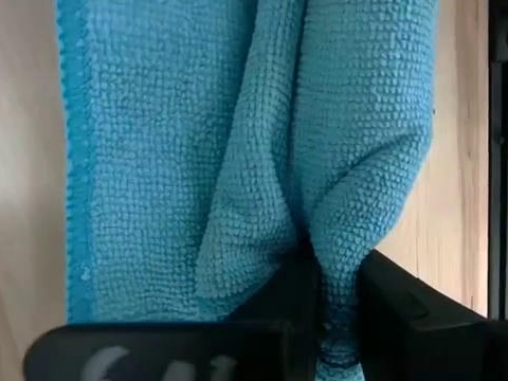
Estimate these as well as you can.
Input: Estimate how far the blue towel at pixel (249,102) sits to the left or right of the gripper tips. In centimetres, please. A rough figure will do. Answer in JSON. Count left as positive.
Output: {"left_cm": 2}
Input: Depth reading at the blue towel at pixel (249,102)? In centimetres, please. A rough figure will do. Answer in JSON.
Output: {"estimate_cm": 9}
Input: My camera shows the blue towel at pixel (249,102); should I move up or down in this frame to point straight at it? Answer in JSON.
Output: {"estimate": "up"}
